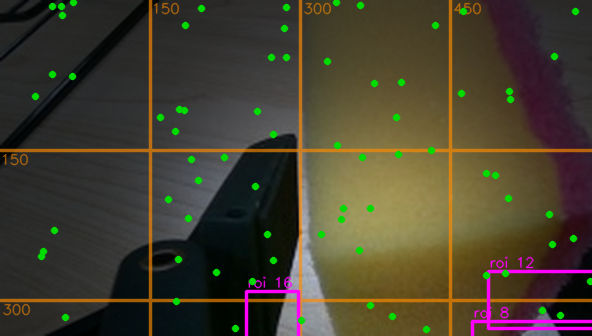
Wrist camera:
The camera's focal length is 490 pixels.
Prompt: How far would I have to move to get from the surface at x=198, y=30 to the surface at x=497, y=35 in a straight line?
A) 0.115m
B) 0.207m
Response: B) 0.207m

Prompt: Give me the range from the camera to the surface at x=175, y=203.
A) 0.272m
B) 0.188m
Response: B) 0.188m

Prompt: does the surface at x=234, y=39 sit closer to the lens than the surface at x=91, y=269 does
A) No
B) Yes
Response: A) No

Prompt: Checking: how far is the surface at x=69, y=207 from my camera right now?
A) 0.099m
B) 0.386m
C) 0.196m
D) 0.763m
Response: C) 0.196m

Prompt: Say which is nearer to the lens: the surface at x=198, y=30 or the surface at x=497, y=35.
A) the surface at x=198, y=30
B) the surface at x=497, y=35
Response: B) the surface at x=497, y=35

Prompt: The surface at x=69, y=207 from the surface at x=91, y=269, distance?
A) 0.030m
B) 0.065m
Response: A) 0.030m

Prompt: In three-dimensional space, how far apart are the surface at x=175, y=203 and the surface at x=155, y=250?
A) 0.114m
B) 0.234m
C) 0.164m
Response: A) 0.114m

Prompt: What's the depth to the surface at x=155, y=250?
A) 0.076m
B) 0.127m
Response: A) 0.076m

